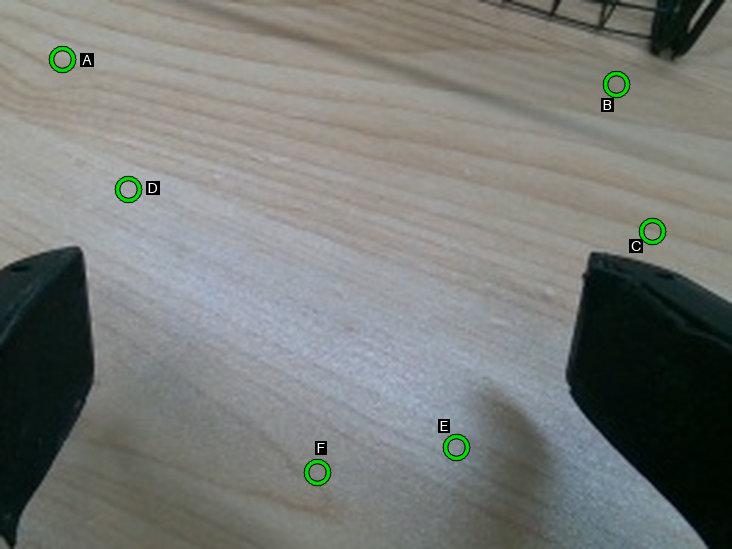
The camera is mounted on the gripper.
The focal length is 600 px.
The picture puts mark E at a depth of 0.110m.
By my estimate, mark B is 0.165m from the camera.
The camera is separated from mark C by 0.141m.
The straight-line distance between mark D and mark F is 0.073m.
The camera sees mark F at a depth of 0.104m.
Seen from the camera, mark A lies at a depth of 0.146m.
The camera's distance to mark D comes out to 0.128m.
